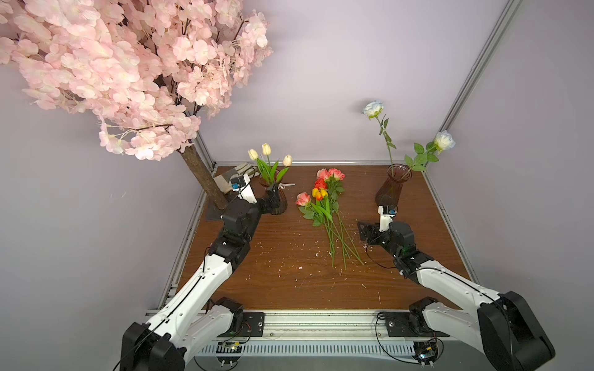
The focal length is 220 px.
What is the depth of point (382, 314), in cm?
77.1
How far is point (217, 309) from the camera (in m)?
0.633
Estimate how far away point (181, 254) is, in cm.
97.6
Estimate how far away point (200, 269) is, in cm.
50.8
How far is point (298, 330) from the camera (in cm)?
74.2
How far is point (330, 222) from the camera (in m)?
0.980
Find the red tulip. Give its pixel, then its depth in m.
(320, 184), 1.078 m
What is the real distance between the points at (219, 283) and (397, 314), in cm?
60.6
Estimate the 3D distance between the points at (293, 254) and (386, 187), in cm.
48.5
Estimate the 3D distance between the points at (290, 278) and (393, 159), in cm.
62.0
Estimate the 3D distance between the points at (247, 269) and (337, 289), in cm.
35.1
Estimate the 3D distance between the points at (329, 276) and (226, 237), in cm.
44.9
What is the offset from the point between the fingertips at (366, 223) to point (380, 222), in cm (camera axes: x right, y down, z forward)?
2.0, -1.9, -9.7
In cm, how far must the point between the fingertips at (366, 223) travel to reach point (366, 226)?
10.2
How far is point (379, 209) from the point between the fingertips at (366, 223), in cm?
10.2
